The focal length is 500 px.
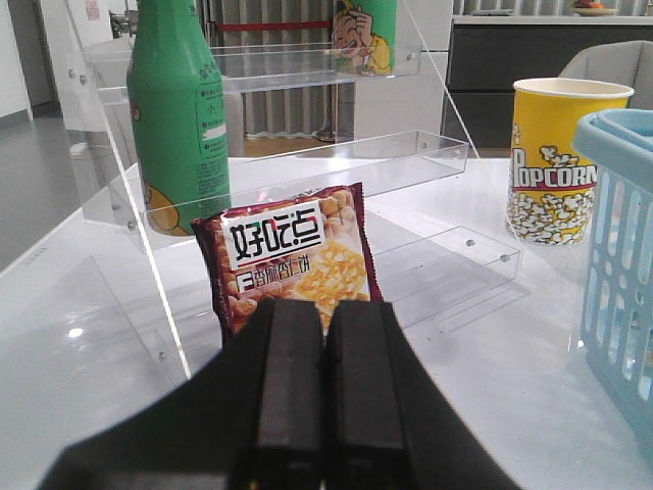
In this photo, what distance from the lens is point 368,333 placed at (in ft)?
0.325

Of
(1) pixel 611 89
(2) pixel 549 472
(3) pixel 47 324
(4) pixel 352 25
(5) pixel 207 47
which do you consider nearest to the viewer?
(2) pixel 549 472

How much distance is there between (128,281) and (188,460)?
1.637 ft

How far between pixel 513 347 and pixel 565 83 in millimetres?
353

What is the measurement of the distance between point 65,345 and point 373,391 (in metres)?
0.416

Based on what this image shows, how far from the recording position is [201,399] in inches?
2.96

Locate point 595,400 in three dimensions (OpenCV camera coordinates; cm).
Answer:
(19.3, 12.8, 36.3)

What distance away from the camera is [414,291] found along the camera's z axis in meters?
0.500

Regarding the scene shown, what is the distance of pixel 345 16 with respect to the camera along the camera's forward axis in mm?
507

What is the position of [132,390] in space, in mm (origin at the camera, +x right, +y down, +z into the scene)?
(-144, 124, 373)

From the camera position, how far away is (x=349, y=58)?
511 millimetres

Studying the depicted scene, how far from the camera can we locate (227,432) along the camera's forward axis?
68 mm

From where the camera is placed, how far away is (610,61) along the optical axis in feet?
5.238

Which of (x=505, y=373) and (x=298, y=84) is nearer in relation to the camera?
(x=505, y=373)

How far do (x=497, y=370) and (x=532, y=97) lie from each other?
0.303 meters

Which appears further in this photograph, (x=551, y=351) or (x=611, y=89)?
(x=611, y=89)

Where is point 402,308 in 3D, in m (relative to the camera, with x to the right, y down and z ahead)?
(0.071, 0.081, 0.471)

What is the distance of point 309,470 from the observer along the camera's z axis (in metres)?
0.071

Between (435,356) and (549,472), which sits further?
(435,356)

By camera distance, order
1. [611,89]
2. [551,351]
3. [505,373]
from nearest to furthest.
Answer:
[505,373] < [551,351] < [611,89]

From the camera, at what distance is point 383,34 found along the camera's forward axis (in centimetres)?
51.2

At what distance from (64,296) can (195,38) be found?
30.0 cm

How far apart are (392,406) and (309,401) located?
13 millimetres
